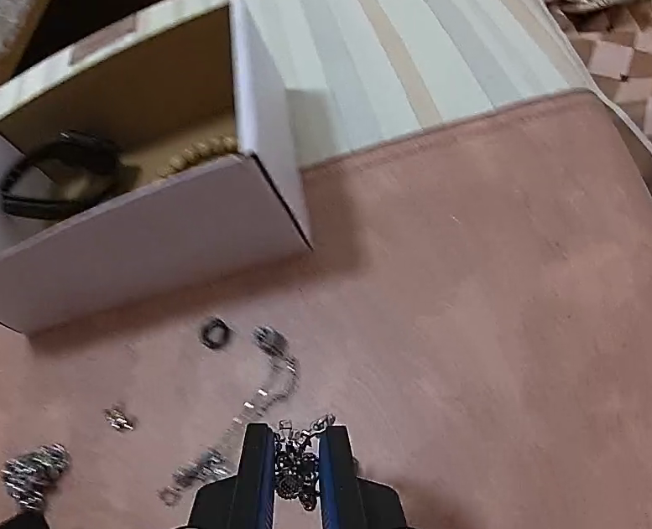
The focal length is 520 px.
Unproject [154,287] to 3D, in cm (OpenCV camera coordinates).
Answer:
(-8.2, 1.1, 24.0)

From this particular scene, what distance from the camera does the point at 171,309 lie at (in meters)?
0.241

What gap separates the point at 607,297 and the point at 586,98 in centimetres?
11.2

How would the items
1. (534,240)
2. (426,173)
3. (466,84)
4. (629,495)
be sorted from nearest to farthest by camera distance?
(629,495), (534,240), (426,173), (466,84)

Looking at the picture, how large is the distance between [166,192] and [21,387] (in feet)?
0.520

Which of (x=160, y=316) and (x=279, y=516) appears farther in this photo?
(x=160, y=316)

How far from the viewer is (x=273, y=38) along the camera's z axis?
32.5 centimetres

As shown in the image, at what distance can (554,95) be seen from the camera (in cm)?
24.1

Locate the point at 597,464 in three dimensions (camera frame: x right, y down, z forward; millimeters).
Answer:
(100, 69, 158)

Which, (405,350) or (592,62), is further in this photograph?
(592,62)

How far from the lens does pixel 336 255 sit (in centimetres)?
23.0

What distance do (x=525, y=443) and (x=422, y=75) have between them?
0.197 meters

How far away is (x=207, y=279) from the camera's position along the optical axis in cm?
24.1

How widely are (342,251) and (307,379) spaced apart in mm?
59

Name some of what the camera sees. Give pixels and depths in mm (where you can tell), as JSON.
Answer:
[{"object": "open white box", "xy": [148, 234], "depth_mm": 204}, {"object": "black band", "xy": [55, 175]}]

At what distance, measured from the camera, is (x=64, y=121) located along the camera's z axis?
0.910 feet

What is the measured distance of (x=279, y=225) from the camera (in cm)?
21.4

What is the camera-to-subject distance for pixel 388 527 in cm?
7.7
